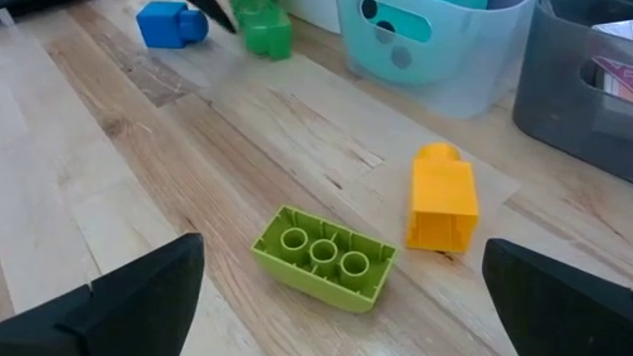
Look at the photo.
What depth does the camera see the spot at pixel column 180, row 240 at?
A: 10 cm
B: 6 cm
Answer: A: 10 cm
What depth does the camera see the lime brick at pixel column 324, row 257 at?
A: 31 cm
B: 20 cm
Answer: B: 20 cm
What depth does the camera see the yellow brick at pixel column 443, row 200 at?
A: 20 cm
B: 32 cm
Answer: A: 20 cm
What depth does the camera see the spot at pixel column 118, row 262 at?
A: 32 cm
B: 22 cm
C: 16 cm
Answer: B: 22 cm
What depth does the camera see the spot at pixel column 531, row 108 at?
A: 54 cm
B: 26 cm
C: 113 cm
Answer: B: 26 cm
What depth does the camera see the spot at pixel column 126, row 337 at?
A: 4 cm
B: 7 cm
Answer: B: 7 cm
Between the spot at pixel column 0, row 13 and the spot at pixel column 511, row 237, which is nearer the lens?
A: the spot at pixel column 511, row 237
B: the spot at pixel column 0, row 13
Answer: A: the spot at pixel column 511, row 237
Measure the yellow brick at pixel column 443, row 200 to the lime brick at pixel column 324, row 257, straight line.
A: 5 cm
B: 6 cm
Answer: B: 6 cm
